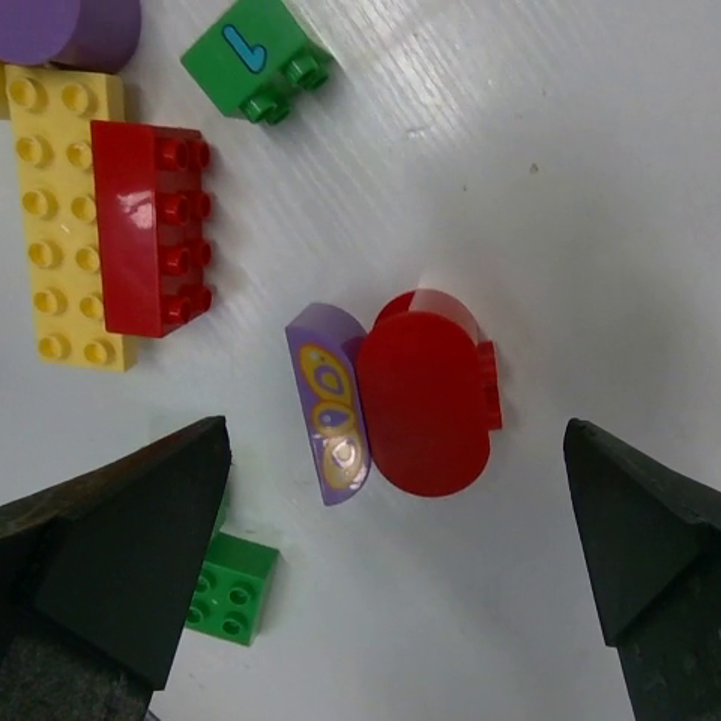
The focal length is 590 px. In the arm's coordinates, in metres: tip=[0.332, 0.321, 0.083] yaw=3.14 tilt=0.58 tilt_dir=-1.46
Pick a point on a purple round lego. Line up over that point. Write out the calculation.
Purple round lego: pixel (75, 33)
Spot straight below the gripper: (407, 387)
Gap right in the picture ≈ -0.090 m
Gap up in the picture ≈ 0.100 m
Picture right, in the arm's axes = (cos(yaw), sin(yaw)) = (cos(3.14), sin(3.14)) = (-1.000, 0.002)
Picture up, in the arm's axes = (-sin(yaw), cos(yaw)) = (-0.002, -1.000)
Move = gap right · picture right + gap up · picture up = -0.090 · (-1.000, 0.002) + 0.100 · (-0.002, -1.000) = (0.090, -0.100) m
New position = tip + move = (0.332, 0.321) + (0.090, -0.100) = (0.422, 0.221) m
Length of the move = √(0.090² + (-0.100)²) = 0.135 m
Lined up to begin with (within 0.02 m)? 0.135 ≥ 0.02, so no
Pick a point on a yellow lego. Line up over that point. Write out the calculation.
Yellow lego: pixel (54, 104)
Spot straight below the gripper: (407, 387)
Gap right in the picture ≈ -0.107 m
Gap up in the picture ≈ 0.083 m
Picture right, in the arm's axes = (cos(yaw), sin(yaw)) = (cos(3.14), sin(3.14)) = (-1.000, 0.002)
Picture up, in the arm's axes = (-sin(yaw), cos(yaw)) = (-0.002, -1.000)
Move = gap right · picture right + gap up · picture up = -0.107 · (-1.000, 0.002) + 0.083 · (-0.002, -1.000) = (0.107, -0.083) m
New position = tip + move = (0.332, 0.321) + (0.107, -0.083) = (0.439, 0.238) m
Length of the move = √(0.107² + (-0.083)²) = 0.135 m
Lined up to begin with (within 0.02 m)? 0.135 ≥ 0.02, so no
